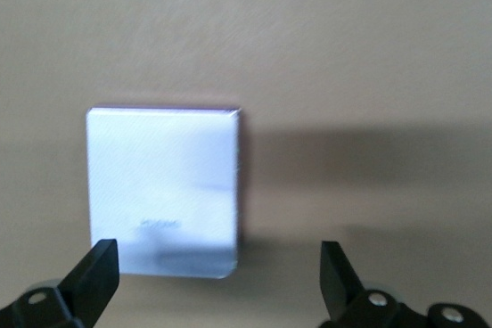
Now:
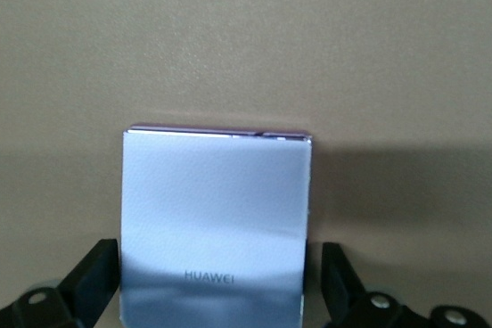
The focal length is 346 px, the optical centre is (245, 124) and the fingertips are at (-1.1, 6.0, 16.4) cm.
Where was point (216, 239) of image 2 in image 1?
[166, 196]
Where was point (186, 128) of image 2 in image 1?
[138, 106]
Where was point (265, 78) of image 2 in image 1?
[203, 63]
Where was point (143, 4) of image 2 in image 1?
[99, 2]
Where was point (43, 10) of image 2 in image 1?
[14, 9]
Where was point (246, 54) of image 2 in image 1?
[187, 43]
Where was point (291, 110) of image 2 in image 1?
[225, 89]
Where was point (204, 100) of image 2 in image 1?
[154, 83]
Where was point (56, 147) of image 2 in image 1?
[32, 130]
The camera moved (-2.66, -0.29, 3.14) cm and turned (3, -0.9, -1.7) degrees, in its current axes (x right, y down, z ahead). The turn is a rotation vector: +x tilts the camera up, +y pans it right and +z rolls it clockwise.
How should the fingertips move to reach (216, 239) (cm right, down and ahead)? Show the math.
In image 1: (166, 196)
Lens distortion: small
With the camera's turn undone = (166, 196) rotated by (-3, 0.9, 1.7) degrees = (168, 213)
Parallax in x = 168 - 216 = -48 px
Pixels from centre = 168 - 245 = -77 px
Depth = (focal length * move right - pixels from centre * move ahead) / parallax = (346 * (-2.66) - (-77) * 3.14) / (-48) = (-920.36 - (-241.78)) / (-48) = -678.58 / (-48) = 14.1 cm
Right of the camera = (x - centre x) * depth / focal length = (216 - 245) * 14.1 / 346 = -1.2 cm
Down from the camera = (y - centre y) * depth / focal length = (239 - 124) * 14.1 / 346 = 4.7 cm
From the fingertips = (right, down, depth) - fingertips = (-1.2, 4.7, 14.1) - (-1.1, 6.0, 16.4) = (-0.1, -1.3, -2.3) cm
If I closed now, would that point be between the fingertips? maybe
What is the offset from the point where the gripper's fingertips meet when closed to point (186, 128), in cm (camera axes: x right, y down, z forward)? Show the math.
In image 1: (138, 106)
Lens distortion: small
With the camera's turn undone = (138, 106) rotated by (-3, 0.9, 1.7) degrees = (144, 121)
Parallax in x = 144 - 186 = -42 px
Pixels from centre = 144 - 245 = -101 px
Depth = (focal length * move right - pixels from centre * move ahead) / parallax = (346 * (-2.66) - (-101) * 3.14) / (-42) = (-920.36 - (-317.14)) / (-42) = -603.22 / (-42) = 14.4 cm
Right of the camera = (x - centre x) * depth / focal length = (186 - 245) * 14.4 / 346 = -2.5 cm
Down from the camera = (y - centre y) * depth / focal length = (128 - 124) * 14.4 / 346 = 0.2 cm
From the fingertips = (right, down, depth) - fingertips = (-2.5, 0.2, 14.4) - (-1.1, 6.0, 16.4) = (-1.4, -5.8, -2.0) cm
If I closed now, would that point be between the fingertips? no
